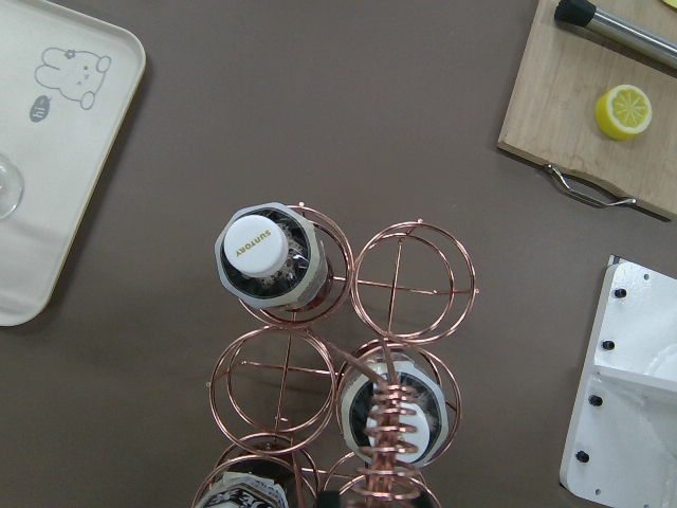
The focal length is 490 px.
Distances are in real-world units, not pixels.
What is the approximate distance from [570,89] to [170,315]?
0.508 metres

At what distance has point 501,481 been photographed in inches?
20.09

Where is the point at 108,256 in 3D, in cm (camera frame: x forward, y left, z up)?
(47.4, 22.2, 0.0)

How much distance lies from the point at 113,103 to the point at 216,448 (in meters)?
0.353

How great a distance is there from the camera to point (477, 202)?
1.796 ft

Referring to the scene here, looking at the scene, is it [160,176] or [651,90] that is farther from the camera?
[651,90]

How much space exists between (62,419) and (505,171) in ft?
1.692

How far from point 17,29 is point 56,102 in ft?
0.279

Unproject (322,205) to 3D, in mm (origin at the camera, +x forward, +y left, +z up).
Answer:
(517, 18, 54)

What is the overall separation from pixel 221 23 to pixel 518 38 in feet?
1.129

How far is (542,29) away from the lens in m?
0.574

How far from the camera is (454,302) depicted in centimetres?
52.8

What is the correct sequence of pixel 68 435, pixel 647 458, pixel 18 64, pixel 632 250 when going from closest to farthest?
pixel 68 435, pixel 18 64, pixel 647 458, pixel 632 250

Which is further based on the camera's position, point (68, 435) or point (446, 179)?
point (446, 179)

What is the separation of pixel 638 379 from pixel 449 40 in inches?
16.45

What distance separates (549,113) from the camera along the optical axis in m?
0.560

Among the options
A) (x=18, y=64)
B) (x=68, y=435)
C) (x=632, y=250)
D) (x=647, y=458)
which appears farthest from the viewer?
(x=632, y=250)

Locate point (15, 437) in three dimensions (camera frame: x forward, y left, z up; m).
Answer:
(0.440, 0.291, -0.162)

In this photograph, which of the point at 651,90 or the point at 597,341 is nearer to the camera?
the point at 597,341

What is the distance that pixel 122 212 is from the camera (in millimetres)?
481

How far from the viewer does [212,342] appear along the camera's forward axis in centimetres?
48.0

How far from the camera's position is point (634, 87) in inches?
22.03

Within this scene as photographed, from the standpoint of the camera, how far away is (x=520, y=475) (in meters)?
0.514
